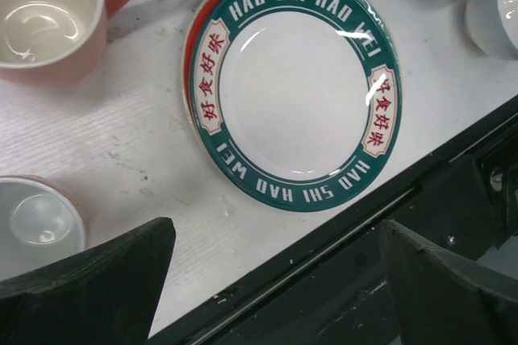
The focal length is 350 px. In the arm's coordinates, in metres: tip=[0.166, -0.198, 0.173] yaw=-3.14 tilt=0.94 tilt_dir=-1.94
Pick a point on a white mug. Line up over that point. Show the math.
White mug: pixel (8, 230)
Where the gripper would land: (197, 198)
Offset right in the image ≈ -0.132 m
Offset up in the image ≈ -0.020 m
Image right, in the arm's axes = (cos(yaw), sin(yaw)) = (cos(-3.14), sin(-3.14)) = (-1.000, -0.002)
Image up, in the arm's axes = (-sin(yaw), cos(yaw)) = (0.002, -1.000)
Move = offset right × image right + offset up × image up = -0.132 × (-1.000, -0.002) + (-0.020) × (0.002, -1.000) = (0.132, 0.020) m
Target = tip + move = (0.166, -0.198) + (0.132, 0.020) = (0.298, -0.178) m
Distance to move = √(0.132² + 0.020²) = 0.134 m
Lined up before moving (within 0.02 m)? 0.134 ≥ 0.02, so no
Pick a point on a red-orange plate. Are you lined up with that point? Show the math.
Red-orange plate: pixel (192, 44)
Where the gripper would land: (197, 198)
Offset right in the image ≈ -0.010 m
Offset up in the image ≈ 0.118 m
Image right, in the arm's axes = (cos(yaw), sin(yaw)) = (cos(-3.14), sin(-3.14)) = (-1.000, -0.002)
Image up, in the arm's axes = (-sin(yaw), cos(yaw)) = (0.002, -1.000)
Move = offset right × image right + offset up × image up = -0.010 × (-1.000, -0.002) + 0.118 × (0.002, -1.000) = (0.010, -0.118) m
Target = tip + move = (0.166, -0.198) + (0.010, -0.118) = (0.176, -0.316) m
Distance to move = √(0.010² + (-0.118)²) = 0.118 m
Lined up (within 0.02 m)? 0.118 ≥ 0.02, so no
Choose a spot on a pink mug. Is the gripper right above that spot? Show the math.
Pink mug: pixel (28, 28)
Where the gripper would land: (197, 198)
Offset right in the image ≈ -0.118 m
Offset up in the image ≈ 0.122 m
Image right, in the arm's axes = (cos(yaw), sin(yaw)) = (cos(-3.14), sin(-3.14)) = (-1.000, -0.002)
Image up, in the arm's axes = (-sin(yaw), cos(yaw)) = (0.002, -1.000)
Move = offset right × image right + offset up × image up = -0.118 × (-1.000, -0.002) + 0.122 × (0.002, -1.000) = (0.118, -0.122) m
Target = tip + move = (0.166, -0.198) + (0.118, -0.122) = (0.284, -0.320) m
Distance to move = √(0.118² + (-0.122)²) = 0.170 m
Lined up (within 0.02 m)? 0.170 ≥ 0.02, so no
